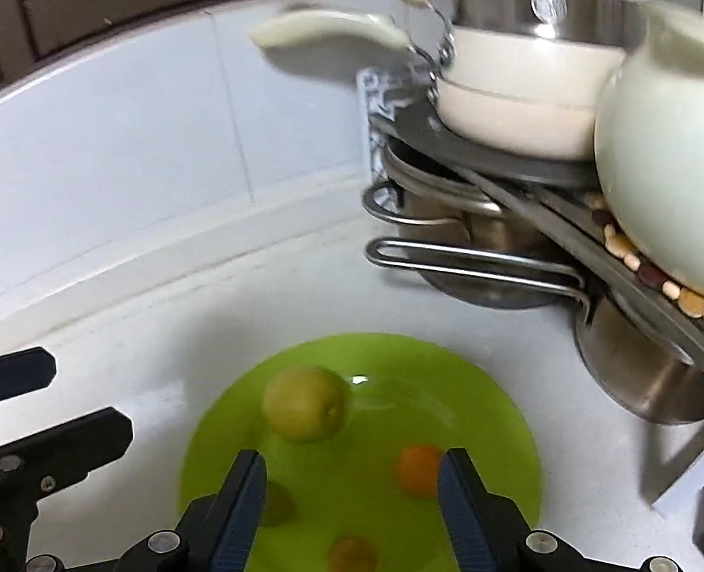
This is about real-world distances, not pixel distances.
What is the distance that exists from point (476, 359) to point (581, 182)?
152 millimetres

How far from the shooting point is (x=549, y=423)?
26.8cm

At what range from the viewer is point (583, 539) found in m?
0.20

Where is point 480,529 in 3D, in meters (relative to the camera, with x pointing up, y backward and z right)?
(-0.048, -0.075, 0.026)

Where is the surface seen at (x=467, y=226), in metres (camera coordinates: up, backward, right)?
(0.044, -0.307, 0.083)

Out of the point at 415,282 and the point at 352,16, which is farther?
the point at 415,282

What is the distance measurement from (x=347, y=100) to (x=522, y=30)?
0.21 metres

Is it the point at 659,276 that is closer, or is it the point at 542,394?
the point at 659,276

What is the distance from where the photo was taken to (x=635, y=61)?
0.16 meters

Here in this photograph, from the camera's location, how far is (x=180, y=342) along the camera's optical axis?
360 millimetres

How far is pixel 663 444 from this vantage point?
0.24 meters

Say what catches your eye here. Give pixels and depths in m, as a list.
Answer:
- yellow-green apple (307, 405): 0.252 m
- small dark green fruit (277, 503): 0.233 m
- green plate (487, 421): 0.258 m
- small brownish-orange fruit (353, 559): 0.190 m

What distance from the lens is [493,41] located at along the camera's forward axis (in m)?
0.25

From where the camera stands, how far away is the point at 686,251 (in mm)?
154

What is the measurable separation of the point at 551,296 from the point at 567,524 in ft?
0.64

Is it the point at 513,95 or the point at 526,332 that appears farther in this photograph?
the point at 526,332

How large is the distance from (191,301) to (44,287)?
16.7cm

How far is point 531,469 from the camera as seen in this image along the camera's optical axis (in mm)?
223
